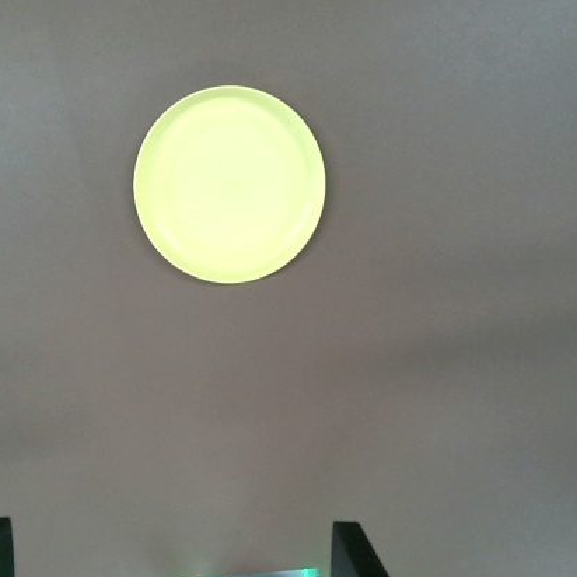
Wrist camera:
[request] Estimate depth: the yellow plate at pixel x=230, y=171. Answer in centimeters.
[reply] About 53.0 cm
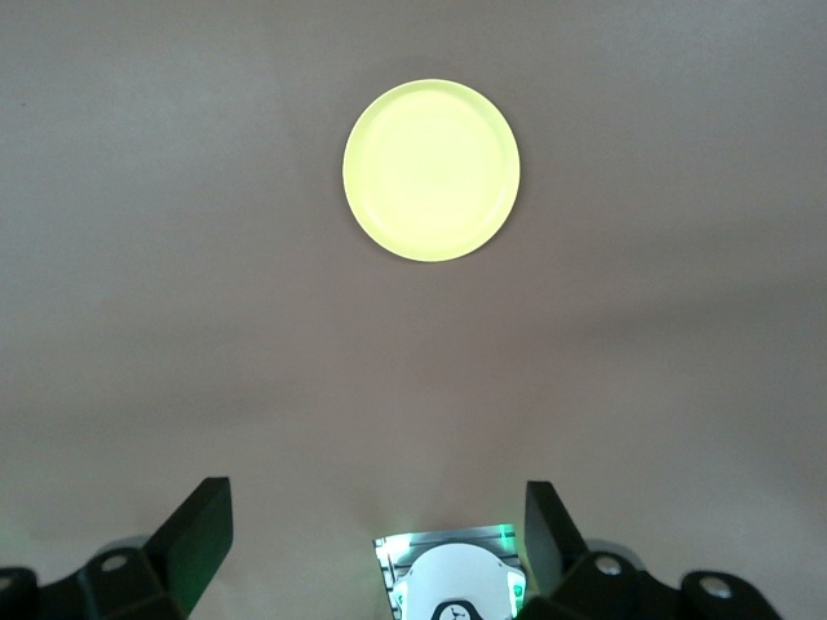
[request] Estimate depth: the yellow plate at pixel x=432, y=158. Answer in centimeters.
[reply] About 53.0 cm
